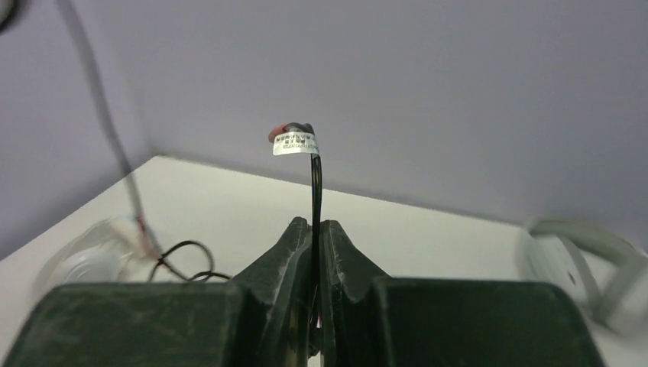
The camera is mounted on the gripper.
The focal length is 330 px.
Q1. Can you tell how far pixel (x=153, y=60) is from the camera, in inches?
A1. approx. 29.9 inches

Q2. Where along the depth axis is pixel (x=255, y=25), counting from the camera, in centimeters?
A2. approx. 61.3 centimeters

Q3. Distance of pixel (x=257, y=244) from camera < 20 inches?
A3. no

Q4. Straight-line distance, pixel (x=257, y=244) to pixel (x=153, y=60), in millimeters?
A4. approx. 496 millimeters

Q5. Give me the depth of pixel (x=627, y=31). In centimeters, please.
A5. approx. 42.1 centimeters

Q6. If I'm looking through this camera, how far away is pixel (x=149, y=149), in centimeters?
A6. approx. 94.1 centimeters

